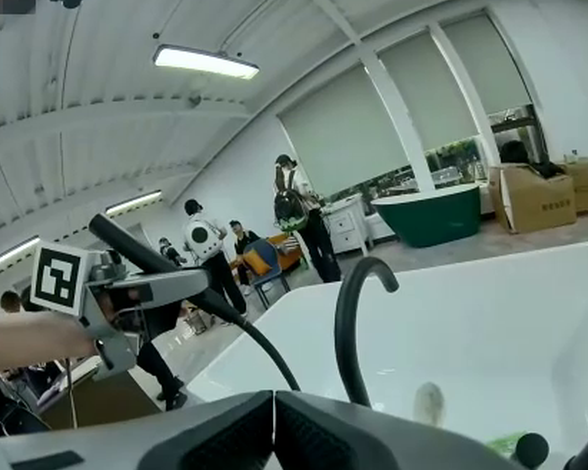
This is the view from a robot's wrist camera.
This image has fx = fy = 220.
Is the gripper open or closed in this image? The gripper appears to be closed.
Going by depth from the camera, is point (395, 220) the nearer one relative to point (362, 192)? Yes
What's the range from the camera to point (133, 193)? Somewhere near 3.41 m.
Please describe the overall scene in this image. The scene is a bright indoor space with a white sloping ceiling, long light fixtures and tall windows with shades partly drawn. A white tub-like basin occupies the foreground, with a black curved tube rising beside it and a forearm next to a grey device bearing a black-and-white square marker on the left. In the background, several people stand or sit near chairs and a white cabinet, while a dark green bathtub and cardboard boxes are on the right.
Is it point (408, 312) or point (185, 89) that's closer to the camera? Closer: point (408, 312)
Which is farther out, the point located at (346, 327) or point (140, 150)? Probably point (140, 150).
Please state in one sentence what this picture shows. The picture shows a gripper-mounted camera's view over a white tub-like basin in a bright room, with several people, a dark green bathtub and cardboard boxes in the background.
